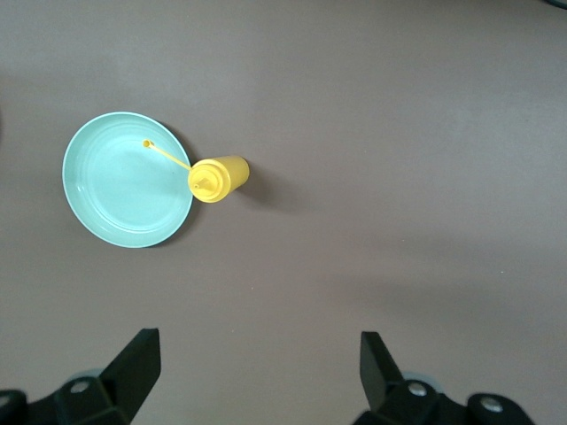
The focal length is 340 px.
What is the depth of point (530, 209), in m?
0.489
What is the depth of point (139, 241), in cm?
51.9
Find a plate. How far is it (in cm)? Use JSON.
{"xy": [128, 194], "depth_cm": 52.1}
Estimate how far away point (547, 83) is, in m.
0.457
